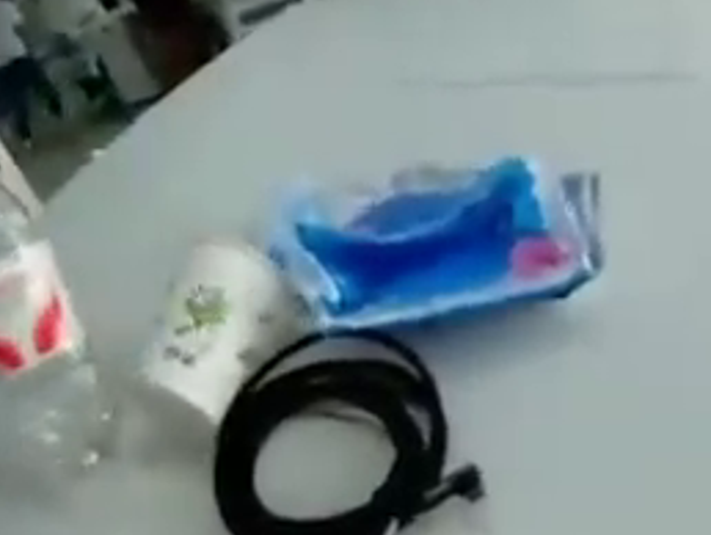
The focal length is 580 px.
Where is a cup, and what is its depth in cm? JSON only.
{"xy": [235, 313], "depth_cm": 28.6}
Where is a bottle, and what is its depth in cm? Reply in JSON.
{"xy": [6, 288], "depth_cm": 23.2}
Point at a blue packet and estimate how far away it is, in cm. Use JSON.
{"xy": [442, 244], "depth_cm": 27.2}
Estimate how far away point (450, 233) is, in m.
0.27
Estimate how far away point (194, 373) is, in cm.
27.2
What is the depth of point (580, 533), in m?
0.19
